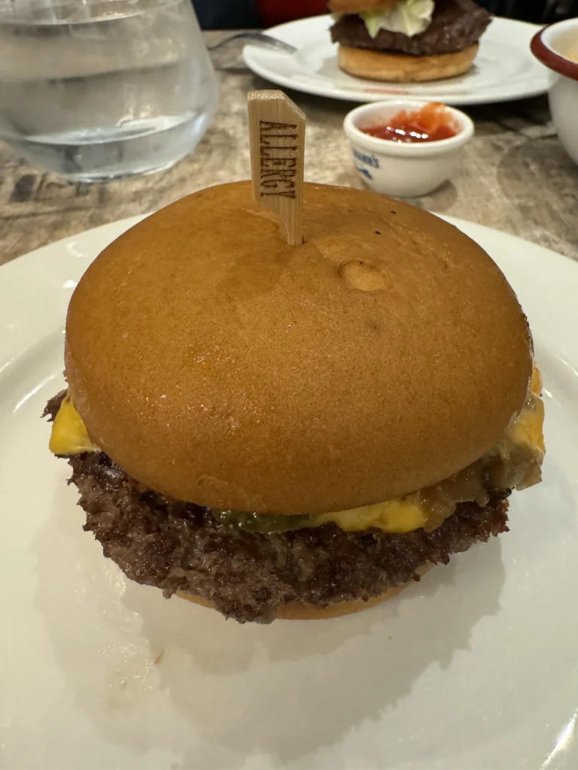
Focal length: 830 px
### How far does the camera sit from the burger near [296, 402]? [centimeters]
~18.5 centimeters

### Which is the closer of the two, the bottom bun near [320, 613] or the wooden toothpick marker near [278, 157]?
the wooden toothpick marker

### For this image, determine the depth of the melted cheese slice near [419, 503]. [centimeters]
~20.4 centimeters

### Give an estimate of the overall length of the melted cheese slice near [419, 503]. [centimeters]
~12.7 centimeters

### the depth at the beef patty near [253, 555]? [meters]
~0.207 meters

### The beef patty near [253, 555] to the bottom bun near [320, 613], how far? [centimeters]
~3.0 centimeters

